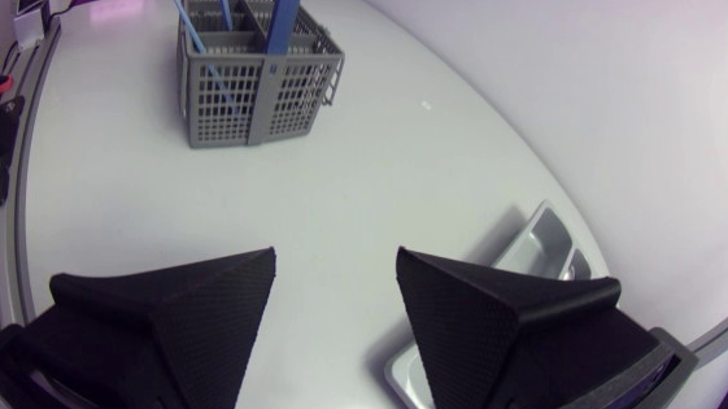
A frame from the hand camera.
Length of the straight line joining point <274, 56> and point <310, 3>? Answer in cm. roughly 58.0 cm
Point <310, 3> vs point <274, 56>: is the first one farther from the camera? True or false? true
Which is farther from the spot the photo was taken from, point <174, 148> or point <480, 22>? point <480, 22>
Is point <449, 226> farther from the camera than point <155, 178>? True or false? true
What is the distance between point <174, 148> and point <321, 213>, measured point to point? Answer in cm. roughly 17.1 cm
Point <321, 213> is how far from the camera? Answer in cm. roughly 29.4 cm
